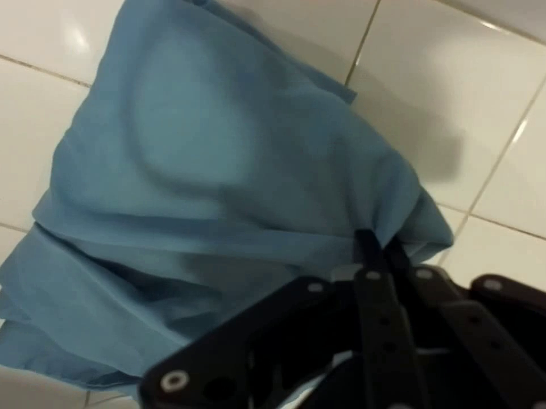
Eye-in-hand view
(1) What is the distance between the camera and the towel at 191,153? (Unit: mm) Number only.
Solution: 211
(2) the camera and the surface at 506,113 less than 130 millimetres apart? Yes or no?
Solution: No
(3) Does the surface at 40,288 sit beyond the 170 millimetres mark from the camera? Yes or no?
Solution: Yes
(4) what is distance of the surface at 90,225 to the camera
(Unit: mm) Number only.
Solution: 228
(5) How far back is the surface at 9,214 relative to the surface at 534,142, as seen by the camera? (Unit: mm) Number only.
Solution: 39
(6) How far away does the surface at 441,168 sit from the point where this was shot? (Unit: mm) Number only.
Solution: 269
(7) Straight-line distance, the surface at 90,225 to the towel at 191,153? (Unit: mm) Number only.
Solution: 69
(8) Compute the norm of the vector from the surface at 506,113 to the surface at 391,334. (Unit: mm) Number only.
Solution: 218
